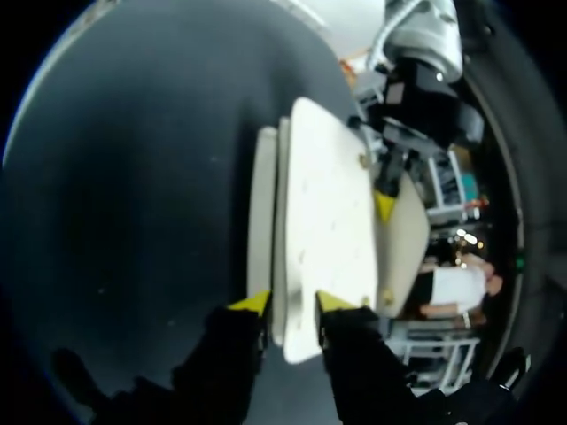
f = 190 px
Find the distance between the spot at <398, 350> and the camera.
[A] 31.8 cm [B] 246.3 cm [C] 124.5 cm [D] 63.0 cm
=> B
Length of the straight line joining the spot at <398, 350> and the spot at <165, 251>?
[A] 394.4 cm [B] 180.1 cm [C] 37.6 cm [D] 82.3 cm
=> A
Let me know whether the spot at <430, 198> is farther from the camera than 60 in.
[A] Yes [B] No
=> A
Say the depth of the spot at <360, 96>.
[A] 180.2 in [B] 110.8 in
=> B
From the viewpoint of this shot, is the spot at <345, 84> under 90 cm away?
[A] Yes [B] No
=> A
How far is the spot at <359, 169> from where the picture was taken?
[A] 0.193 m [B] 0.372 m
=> A
